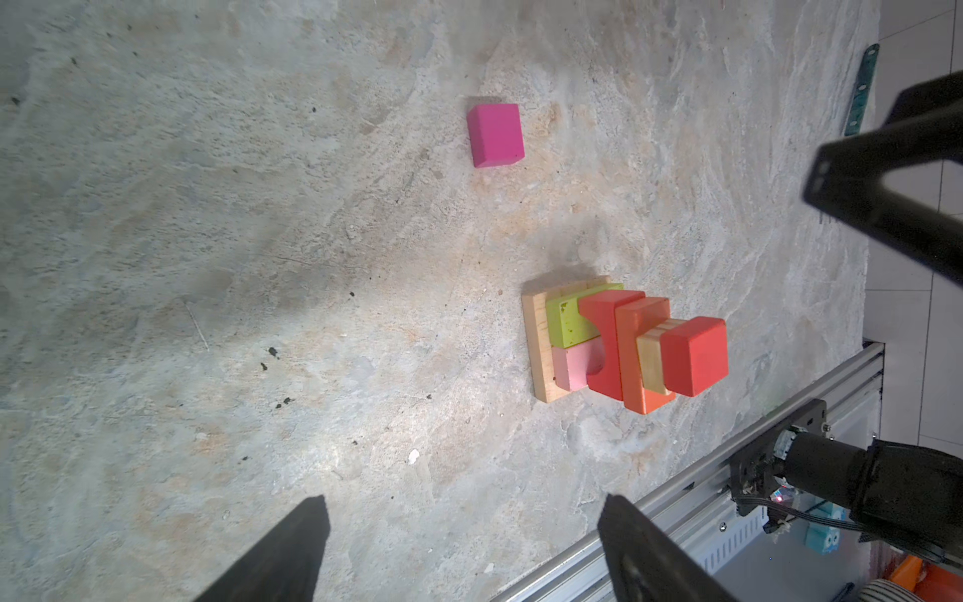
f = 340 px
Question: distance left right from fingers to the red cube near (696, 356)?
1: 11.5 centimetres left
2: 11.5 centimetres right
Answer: 2

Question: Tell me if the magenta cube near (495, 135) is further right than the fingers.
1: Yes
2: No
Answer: 1

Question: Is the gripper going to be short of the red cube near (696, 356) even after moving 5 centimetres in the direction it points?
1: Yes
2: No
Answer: 1

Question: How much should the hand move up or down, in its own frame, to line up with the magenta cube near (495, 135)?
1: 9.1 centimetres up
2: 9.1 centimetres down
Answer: 1

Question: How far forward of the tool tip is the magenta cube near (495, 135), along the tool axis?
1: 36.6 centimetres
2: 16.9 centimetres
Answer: 2

